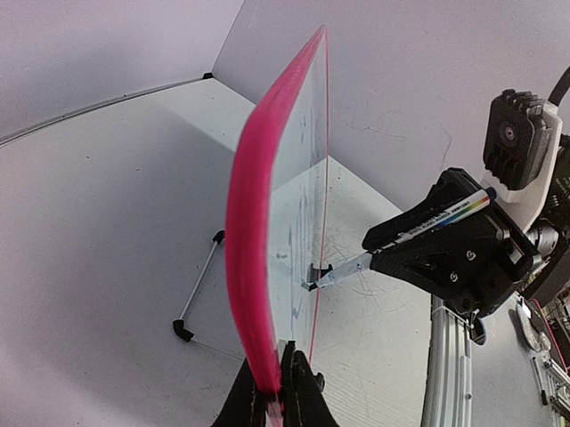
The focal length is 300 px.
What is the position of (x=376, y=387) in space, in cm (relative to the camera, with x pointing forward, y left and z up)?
(33.4, -12.9, -23.4)

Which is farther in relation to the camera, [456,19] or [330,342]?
[456,19]

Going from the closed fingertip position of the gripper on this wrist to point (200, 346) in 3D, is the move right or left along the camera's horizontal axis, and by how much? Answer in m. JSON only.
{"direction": "left", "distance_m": 0.079}

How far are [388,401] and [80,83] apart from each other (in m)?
0.68

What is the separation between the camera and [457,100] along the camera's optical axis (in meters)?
0.57

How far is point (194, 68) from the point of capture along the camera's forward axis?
70.6 cm

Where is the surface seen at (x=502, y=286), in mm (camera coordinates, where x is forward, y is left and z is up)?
(155, -147, -51)

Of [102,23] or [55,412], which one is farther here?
[102,23]

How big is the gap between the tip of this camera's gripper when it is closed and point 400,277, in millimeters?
109

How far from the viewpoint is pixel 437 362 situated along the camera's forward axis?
402mm

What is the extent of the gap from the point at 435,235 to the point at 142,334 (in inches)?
10.58

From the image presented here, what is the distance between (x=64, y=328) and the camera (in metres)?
0.22

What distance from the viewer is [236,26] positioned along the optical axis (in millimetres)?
701

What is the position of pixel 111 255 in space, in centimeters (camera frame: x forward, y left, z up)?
(30.0, 18.4, -5.3)

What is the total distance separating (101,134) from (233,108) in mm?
332

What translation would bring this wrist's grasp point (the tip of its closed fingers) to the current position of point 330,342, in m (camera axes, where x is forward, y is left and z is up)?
(0.263, -0.068, -0.120)

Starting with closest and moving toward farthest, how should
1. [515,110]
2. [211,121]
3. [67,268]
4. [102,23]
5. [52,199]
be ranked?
1. [515,110]
2. [67,268]
3. [52,199]
4. [102,23]
5. [211,121]

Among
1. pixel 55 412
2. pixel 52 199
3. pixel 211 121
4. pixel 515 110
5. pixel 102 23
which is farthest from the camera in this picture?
pixel 211 121

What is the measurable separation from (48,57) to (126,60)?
0.17 meters

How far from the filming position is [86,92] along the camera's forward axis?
0.45 m

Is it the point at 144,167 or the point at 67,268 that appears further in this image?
the point at 144,167

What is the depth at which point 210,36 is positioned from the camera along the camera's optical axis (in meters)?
0.67

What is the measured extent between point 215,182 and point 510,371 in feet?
2.44

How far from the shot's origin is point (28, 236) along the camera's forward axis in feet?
0.84

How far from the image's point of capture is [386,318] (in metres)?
0.43

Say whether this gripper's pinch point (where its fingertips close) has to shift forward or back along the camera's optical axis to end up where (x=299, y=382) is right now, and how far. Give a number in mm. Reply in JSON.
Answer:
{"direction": "back", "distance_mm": 22}

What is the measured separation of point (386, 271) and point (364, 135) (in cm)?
59.3
